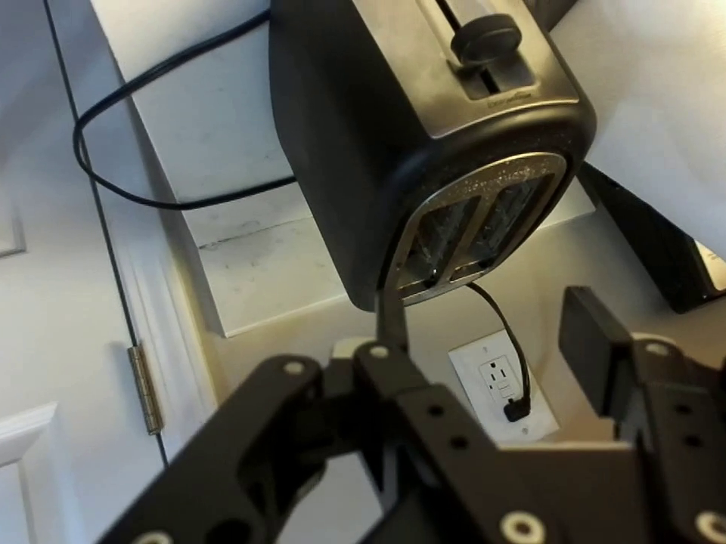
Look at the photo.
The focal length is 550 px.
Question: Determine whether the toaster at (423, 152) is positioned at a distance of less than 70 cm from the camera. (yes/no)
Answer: Yes

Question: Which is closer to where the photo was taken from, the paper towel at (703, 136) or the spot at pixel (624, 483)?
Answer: The spot at pixel (624, 483)

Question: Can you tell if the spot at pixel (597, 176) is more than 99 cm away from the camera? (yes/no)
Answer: No

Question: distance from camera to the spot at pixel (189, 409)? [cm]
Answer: 57.6 cm

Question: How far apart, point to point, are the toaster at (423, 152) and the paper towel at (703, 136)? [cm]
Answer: 25.5 cm

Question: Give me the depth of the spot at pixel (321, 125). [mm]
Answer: 345 mm

